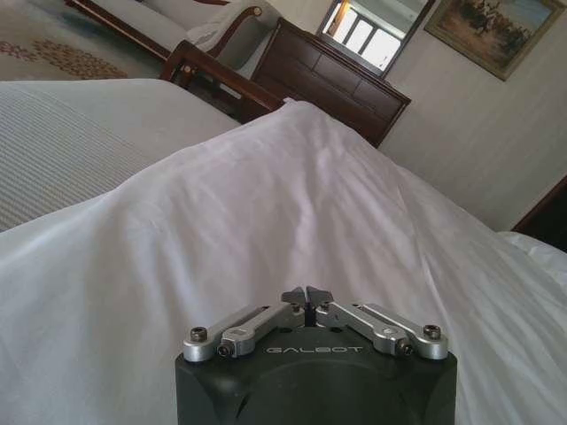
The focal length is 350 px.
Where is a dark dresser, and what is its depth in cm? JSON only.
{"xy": [299, 68], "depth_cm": 269.5}
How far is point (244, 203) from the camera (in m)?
0.397
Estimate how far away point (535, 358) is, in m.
0.483
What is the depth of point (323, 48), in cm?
262.0
